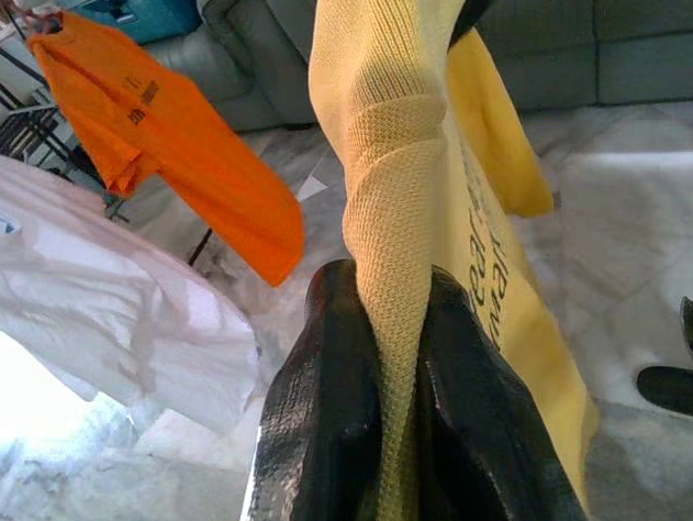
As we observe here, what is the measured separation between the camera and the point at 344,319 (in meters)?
0.066

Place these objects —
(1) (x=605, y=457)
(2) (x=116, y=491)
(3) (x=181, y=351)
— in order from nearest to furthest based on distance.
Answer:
(1) (x=605, y=457), (3) (x=181, y=351), (2) (x=116, y=491)

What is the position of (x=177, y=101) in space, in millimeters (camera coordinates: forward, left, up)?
(929, 351, 329)

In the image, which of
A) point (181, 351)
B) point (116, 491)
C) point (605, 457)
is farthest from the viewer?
point (116, 491)

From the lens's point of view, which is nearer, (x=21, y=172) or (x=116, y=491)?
(x=21, y=172)

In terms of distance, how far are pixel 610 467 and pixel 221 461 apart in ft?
2.500

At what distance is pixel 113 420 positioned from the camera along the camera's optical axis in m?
1.225

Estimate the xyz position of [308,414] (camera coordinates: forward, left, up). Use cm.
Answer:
(5.7, 0.5, -2.0)

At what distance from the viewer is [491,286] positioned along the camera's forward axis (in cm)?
18.1

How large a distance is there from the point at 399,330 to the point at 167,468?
1174mm

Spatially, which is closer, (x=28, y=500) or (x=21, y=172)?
(x=21, y=172)

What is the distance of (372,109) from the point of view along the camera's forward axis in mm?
87

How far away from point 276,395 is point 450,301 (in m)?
0.030

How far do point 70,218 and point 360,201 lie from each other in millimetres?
919

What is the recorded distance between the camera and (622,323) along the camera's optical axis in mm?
827

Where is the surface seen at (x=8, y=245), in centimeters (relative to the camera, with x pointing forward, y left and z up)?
(71.0, 53.4, 2.3)

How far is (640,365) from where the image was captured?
77.8 centimetres

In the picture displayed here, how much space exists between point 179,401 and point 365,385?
93.8cm

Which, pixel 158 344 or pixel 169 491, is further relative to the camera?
pixel 169 491

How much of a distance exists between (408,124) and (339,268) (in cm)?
3.1

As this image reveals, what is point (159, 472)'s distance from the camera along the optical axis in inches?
41.52

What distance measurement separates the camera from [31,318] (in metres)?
0.656

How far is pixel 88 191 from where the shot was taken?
0.955 metres
